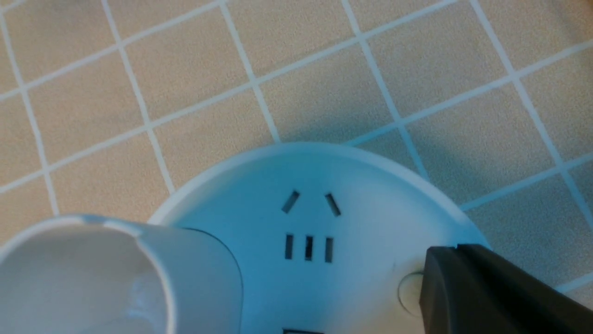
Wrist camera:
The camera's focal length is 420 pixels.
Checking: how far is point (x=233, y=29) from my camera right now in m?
0.169 meters
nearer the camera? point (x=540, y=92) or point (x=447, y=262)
point (x=447, y=262)
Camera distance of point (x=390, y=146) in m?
0.156 meters
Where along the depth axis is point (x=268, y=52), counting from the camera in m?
0.166 meters
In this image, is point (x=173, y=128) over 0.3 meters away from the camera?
nope
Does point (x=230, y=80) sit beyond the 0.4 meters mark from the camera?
nope
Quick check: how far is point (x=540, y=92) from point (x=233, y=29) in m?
0.119 meters
